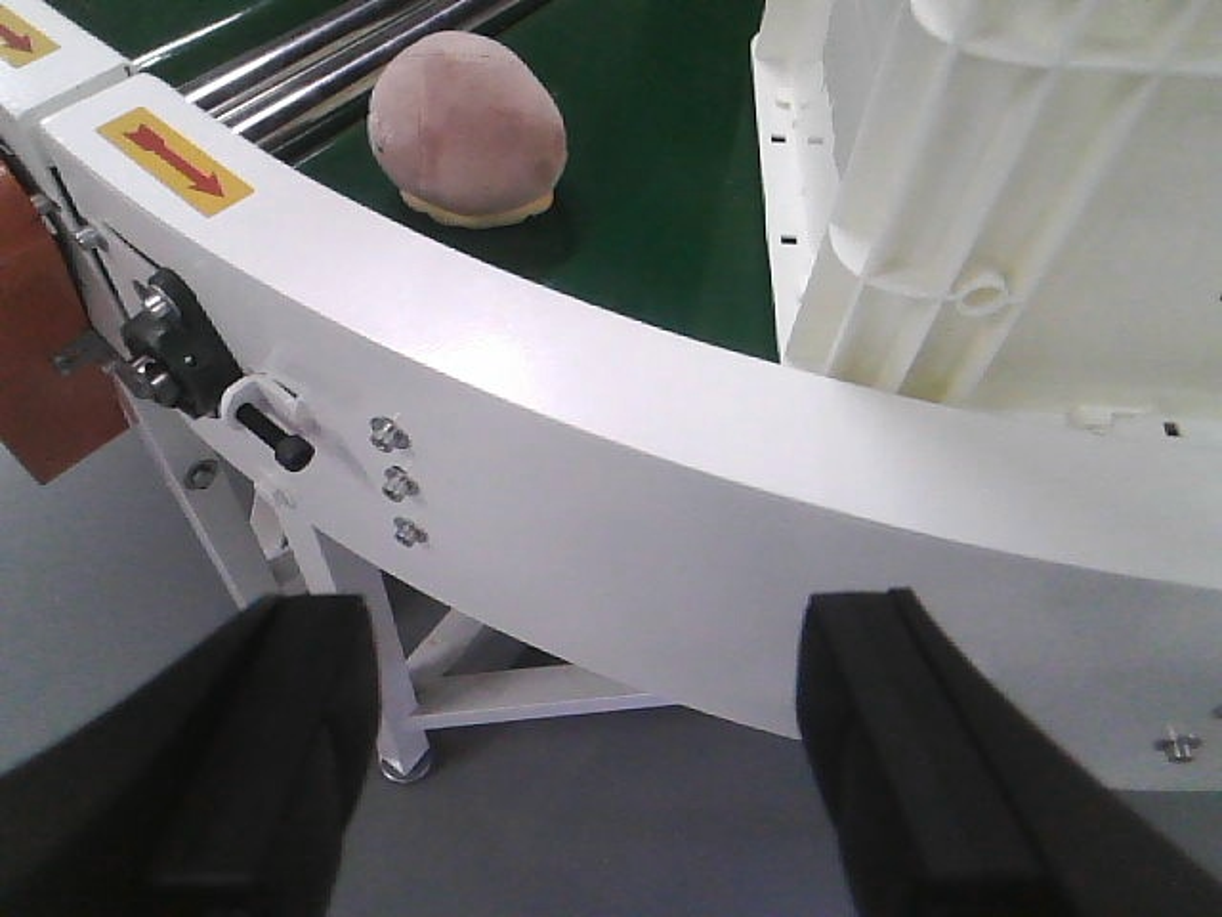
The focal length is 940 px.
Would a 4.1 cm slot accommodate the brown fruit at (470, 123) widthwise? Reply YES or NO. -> NO.
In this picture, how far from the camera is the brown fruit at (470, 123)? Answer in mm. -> Roughly 412 mm.
